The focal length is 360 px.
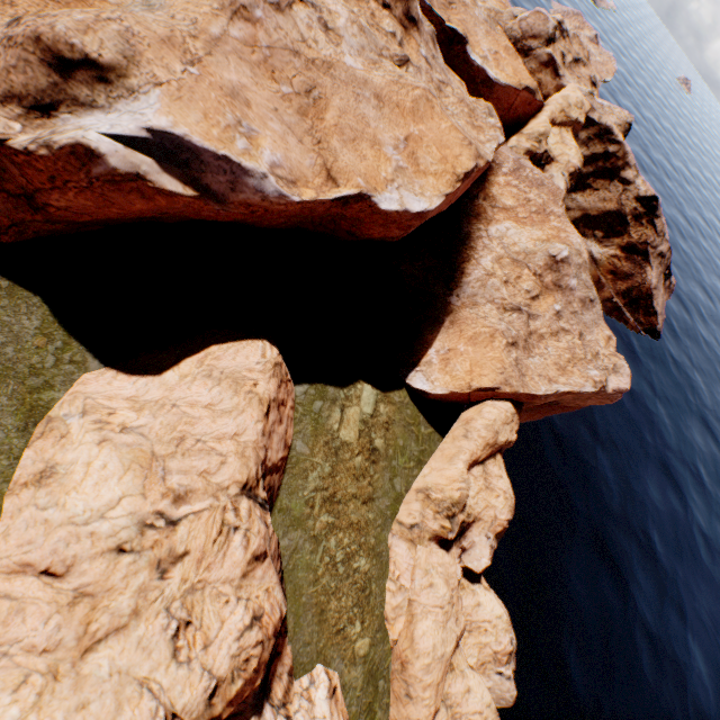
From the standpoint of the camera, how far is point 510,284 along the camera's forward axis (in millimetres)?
33375

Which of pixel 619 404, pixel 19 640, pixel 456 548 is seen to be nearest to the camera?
pixel 19 640

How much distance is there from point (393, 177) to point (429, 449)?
18792 millimetres

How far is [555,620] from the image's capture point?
2906 cm

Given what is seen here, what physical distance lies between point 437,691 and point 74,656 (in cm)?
1741

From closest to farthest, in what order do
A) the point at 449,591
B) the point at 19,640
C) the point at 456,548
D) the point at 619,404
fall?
the point at 19,640 < the point at 449,591 < the point at 456,548 < the point at 619,404

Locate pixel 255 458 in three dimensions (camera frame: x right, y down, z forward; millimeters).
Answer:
(-4442, 4202, 15367)

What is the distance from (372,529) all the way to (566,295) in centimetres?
2760

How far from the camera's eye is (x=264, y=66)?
18.1 m

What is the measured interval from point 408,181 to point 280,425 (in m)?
15.5

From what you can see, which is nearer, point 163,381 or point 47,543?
point 47,543

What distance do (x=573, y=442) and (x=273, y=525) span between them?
3415 centimetres

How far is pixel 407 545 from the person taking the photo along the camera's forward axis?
22.0m

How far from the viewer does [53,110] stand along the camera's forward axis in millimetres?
11930

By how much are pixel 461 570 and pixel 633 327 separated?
2038 inches

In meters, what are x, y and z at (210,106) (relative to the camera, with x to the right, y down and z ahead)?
(-5.81, -9.88, 14.02)

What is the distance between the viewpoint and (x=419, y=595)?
20.8 meters

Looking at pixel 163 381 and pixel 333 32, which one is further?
pixel 333 32

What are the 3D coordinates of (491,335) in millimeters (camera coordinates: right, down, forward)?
(10501, -1938, 28844)

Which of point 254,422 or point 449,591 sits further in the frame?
point 449,591

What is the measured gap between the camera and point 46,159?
1119cm

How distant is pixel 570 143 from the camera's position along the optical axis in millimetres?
47000

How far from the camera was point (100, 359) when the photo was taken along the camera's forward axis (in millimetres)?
14508
